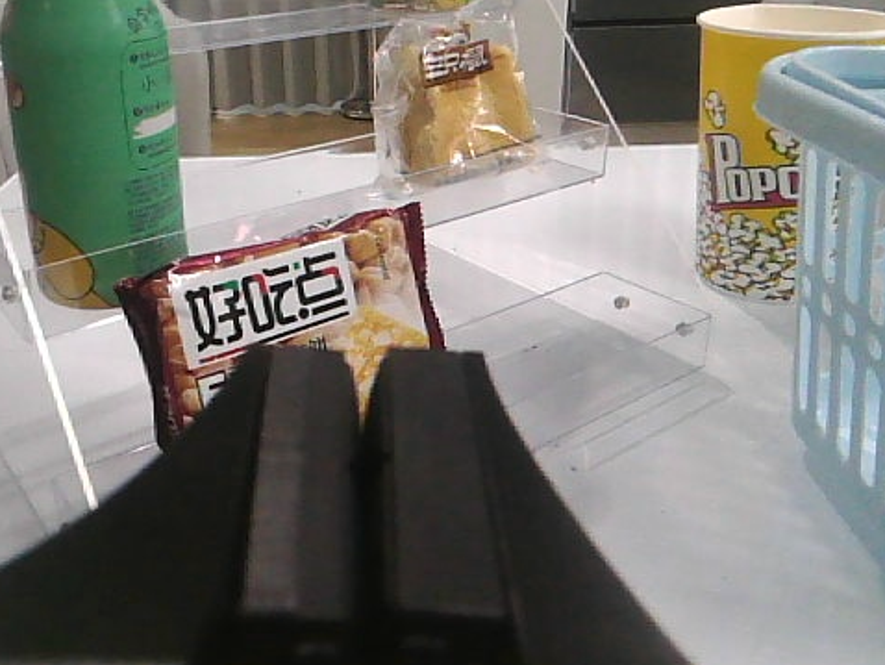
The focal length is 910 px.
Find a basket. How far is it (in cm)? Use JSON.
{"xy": [884, 269], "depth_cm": 34.2}
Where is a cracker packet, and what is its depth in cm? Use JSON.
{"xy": [293, 325], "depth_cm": 37.1}
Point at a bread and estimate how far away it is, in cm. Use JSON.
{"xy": [458, 89], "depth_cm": 49.8}
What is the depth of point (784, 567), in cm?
37.0
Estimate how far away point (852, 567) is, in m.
0.37
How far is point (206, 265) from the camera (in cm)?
35.4
